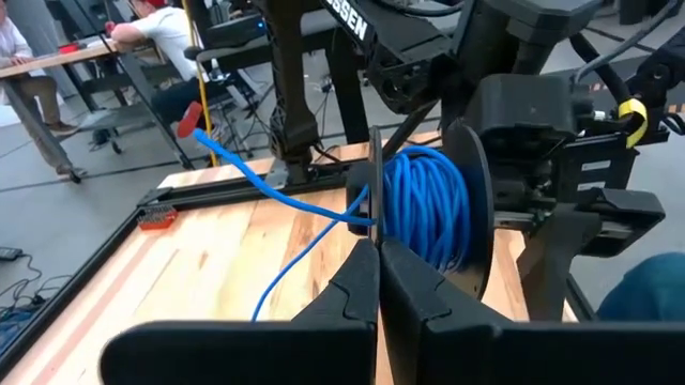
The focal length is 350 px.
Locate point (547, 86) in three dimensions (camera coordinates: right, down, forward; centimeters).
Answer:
(11.5, -6.3, 19.6)

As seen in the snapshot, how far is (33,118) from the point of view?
2.818 m

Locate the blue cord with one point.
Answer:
[435,209]

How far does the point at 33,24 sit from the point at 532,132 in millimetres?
4488

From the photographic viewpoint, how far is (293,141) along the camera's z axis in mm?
626

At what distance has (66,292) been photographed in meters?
0.588

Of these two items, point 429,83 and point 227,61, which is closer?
point 429,83

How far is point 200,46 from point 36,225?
2.594m

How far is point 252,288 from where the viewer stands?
52.0 cm

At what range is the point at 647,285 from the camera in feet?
1.715

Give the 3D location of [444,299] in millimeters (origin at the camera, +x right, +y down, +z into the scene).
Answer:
(19, 20, 65)

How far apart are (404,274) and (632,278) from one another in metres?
0.671

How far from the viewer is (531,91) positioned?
0.194 metres

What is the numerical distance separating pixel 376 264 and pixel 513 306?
1.262 ft

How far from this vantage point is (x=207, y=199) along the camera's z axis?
749mm

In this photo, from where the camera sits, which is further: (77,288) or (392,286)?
(77,288)

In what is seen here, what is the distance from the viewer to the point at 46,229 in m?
2.526

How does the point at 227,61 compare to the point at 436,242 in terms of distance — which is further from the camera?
the point at 227,61
